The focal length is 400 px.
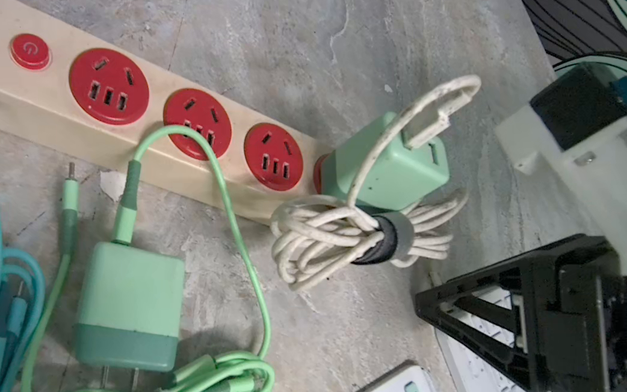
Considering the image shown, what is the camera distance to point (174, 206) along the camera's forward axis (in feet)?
0.681

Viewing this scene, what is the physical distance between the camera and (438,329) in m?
0.288

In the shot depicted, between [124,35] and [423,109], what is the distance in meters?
0.168

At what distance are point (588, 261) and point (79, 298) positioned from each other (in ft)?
0.777

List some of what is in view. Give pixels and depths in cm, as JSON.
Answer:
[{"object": "tied coil", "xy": [360, 240], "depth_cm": 18.7}, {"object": "power strip", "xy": [134, 124], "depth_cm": 17.8}, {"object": "green charger", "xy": [390, 169], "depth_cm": 20.1}]

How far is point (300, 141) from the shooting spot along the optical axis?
241mm

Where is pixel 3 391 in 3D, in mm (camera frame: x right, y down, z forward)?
(-112, 67, 119)

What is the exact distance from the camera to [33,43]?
0.158 m

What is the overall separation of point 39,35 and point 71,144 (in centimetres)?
4.6

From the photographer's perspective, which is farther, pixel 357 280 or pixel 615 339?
pixel 357 280

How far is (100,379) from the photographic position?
154 millimetres

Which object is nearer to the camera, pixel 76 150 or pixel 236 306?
pixel 76 150

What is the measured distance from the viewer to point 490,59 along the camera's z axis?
0.511 m

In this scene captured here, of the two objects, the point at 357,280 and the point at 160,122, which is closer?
the point at 160,122

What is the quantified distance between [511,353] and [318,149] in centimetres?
15.3

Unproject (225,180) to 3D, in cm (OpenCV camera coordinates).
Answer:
(-4.5, -0.7, 20.1)

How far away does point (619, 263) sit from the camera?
0.233m

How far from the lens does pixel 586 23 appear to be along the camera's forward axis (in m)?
0.638
